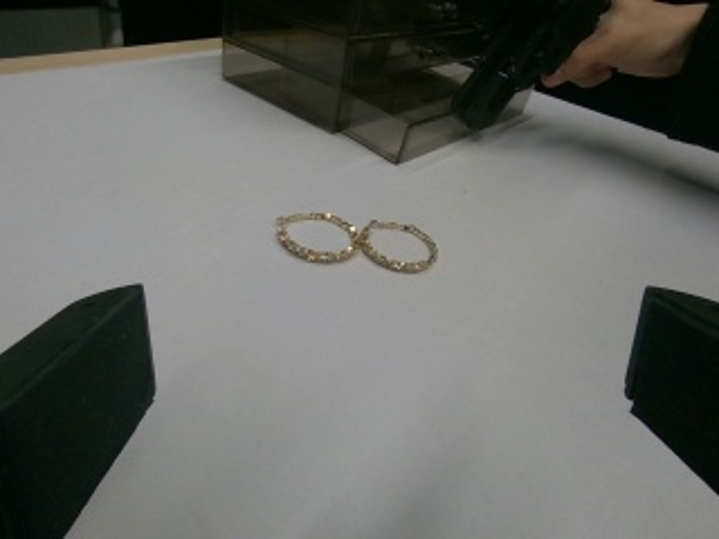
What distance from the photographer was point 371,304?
9.09 inches

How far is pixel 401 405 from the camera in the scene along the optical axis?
18.9 cm

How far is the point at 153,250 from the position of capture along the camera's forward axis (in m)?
0.231

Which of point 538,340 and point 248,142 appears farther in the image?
point 248,142

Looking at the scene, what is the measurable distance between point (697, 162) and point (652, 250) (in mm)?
227

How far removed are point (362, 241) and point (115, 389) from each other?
0.200 metres

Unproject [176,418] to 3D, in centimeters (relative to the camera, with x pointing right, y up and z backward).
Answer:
(-6.3, -5.1, -16.6)

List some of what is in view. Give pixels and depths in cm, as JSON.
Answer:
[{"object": "earrings", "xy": [356, 241], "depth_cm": 26.8}, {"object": "drawer", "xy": [419, 129], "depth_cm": 35.3}]

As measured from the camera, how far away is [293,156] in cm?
33.4

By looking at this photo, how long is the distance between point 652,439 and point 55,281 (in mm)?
256

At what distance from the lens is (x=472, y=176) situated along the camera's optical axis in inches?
14.28

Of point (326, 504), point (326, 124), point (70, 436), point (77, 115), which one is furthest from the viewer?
point (326, 124)

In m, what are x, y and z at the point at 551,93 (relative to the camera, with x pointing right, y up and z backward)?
(0.237, 0.219, -0.608)

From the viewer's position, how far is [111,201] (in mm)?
255

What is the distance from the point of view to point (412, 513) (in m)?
0.156

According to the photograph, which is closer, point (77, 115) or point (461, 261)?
point (461, 261)

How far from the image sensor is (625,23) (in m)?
0.372

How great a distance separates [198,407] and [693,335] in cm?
14.9
